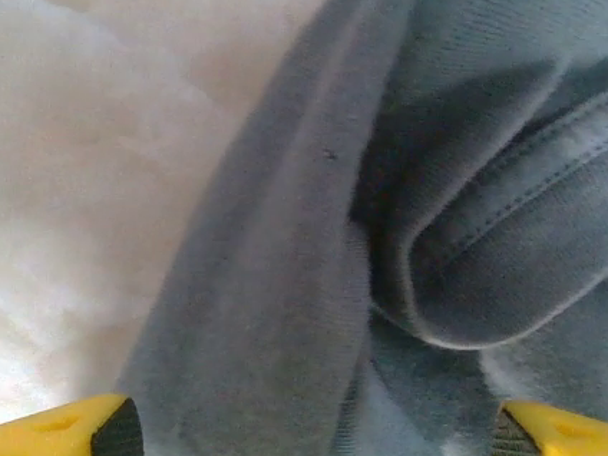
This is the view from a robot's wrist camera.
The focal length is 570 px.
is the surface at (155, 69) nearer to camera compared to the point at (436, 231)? nope
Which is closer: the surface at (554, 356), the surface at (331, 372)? surface at (331, 372)
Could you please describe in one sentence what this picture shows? A close view of a crumpled dark grey piece of fabric with a stitched seam, lying on a pale, mottled surface, with yellow-tipped gripper fingers at the bottom corners.
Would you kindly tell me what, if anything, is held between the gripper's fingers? Nothing appears to be gripped
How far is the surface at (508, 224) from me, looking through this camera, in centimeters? 10.8
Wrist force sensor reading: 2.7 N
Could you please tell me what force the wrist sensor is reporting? The wrist force sensor reports 2.7 N.
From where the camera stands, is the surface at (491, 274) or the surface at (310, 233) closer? surface at (310, 233)
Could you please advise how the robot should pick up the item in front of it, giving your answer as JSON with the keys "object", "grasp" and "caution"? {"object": "grey fabric", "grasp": "pinch a raised fold between the fingertips and lift slowly", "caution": "avoid pressing hard into the surface underneath or dragging the cloth"}
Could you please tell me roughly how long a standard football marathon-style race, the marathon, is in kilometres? A marathon is about 42.2 kilometres long.
